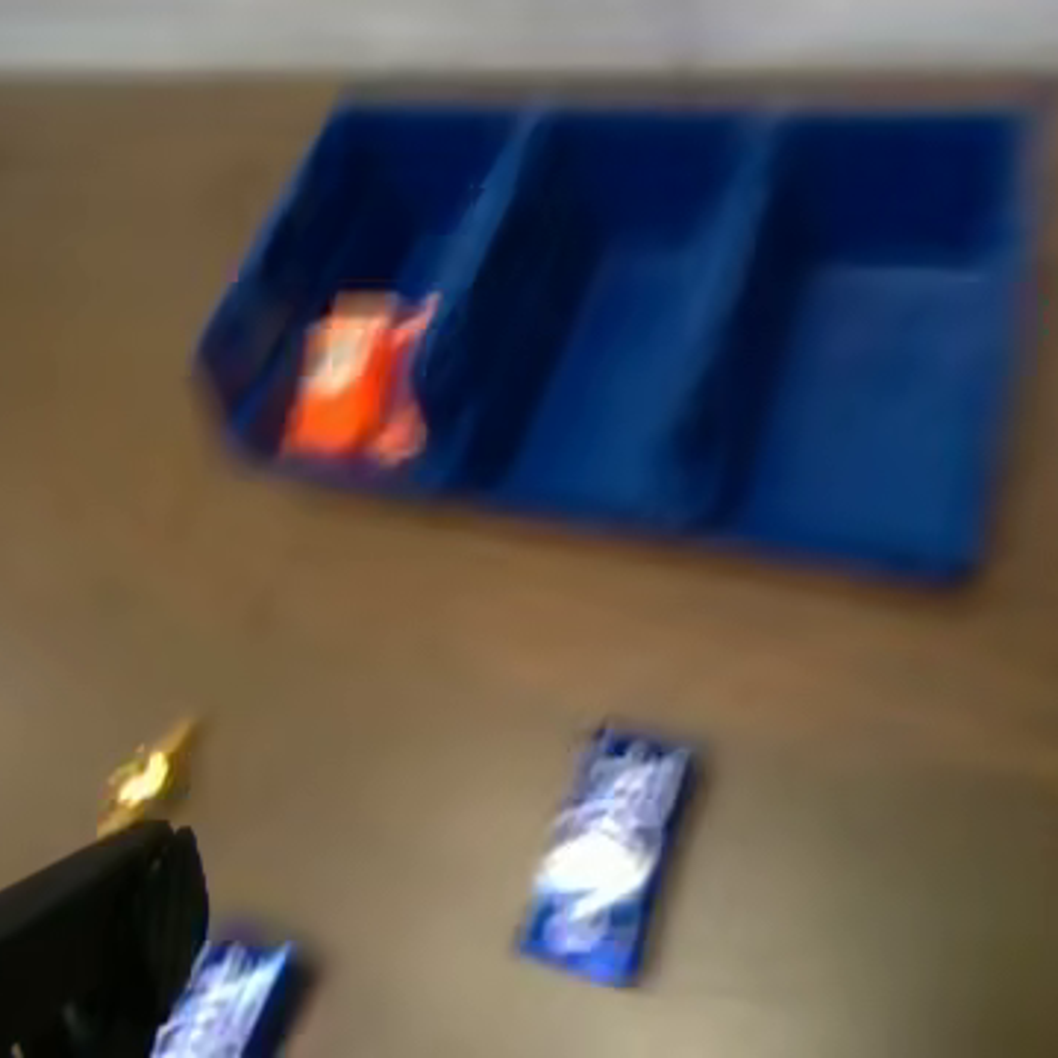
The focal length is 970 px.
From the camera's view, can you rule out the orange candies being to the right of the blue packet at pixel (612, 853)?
yes
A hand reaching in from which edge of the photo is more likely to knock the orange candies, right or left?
left
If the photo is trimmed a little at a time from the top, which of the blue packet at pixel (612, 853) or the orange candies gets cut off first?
the orange candies
